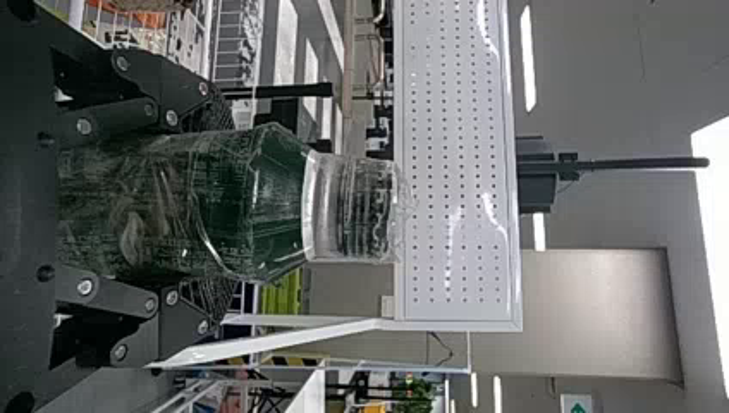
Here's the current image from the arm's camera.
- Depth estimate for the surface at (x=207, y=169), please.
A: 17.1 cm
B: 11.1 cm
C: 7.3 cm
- B: 11.1 cm
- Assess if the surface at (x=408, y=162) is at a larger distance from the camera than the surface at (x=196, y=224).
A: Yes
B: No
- A: Yes
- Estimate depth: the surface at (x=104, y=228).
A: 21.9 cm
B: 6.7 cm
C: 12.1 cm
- C: 12.1 cm
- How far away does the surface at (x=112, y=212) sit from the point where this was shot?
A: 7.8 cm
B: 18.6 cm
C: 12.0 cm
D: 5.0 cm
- C: 12.0 cm
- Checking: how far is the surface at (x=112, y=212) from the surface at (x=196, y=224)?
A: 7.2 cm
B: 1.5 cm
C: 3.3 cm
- C: 3.3 cm
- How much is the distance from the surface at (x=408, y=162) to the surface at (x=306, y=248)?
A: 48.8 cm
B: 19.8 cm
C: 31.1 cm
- A: 48.8 cm
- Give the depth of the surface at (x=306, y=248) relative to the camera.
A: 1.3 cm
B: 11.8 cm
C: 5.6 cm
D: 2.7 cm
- B: 11.8 cm
